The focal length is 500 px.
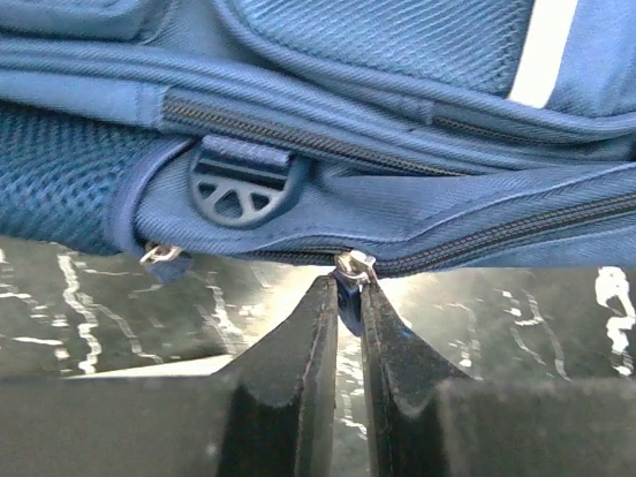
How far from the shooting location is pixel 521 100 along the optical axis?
0.12 meters

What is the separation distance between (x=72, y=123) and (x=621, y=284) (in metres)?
0.33

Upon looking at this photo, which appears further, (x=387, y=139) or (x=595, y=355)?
(x=595, y=355)

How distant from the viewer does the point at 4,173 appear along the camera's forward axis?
0.12 meters

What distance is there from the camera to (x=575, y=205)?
4.55 inches

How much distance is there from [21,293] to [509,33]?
0.24 meters

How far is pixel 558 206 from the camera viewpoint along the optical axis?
116 mm

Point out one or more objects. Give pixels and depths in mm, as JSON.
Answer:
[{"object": "zip slider", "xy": [356, 265], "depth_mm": 128}]

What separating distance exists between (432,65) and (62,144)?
0.09 m

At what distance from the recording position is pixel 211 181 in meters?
0.12

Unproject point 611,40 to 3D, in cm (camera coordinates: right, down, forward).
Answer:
(7.1, -4.8, 11.3)

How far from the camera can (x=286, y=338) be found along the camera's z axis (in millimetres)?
97

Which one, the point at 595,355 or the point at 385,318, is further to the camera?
the point at 595,355

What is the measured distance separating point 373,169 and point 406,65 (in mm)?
27

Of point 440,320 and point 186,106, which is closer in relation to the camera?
point 186,106

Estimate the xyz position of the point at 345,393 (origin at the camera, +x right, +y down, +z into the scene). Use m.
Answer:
(0.016, 0.087, 0.280)

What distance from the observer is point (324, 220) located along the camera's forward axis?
127 millimetres

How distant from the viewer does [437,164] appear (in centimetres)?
12.3
